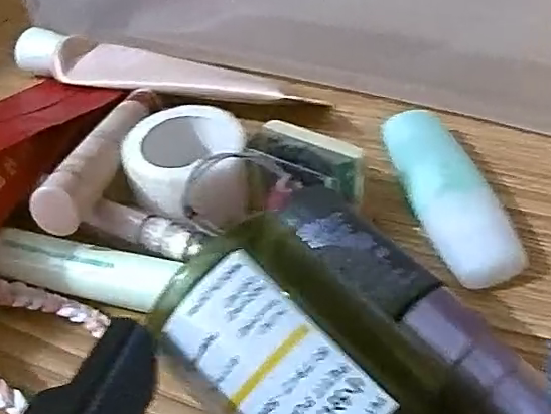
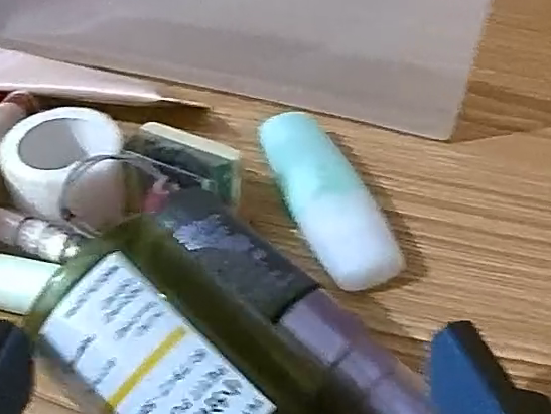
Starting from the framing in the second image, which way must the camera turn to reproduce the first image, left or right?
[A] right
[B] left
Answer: B
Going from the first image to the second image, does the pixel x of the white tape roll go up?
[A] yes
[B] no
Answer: B
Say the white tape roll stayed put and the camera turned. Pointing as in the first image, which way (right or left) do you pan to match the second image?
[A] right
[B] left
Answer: A
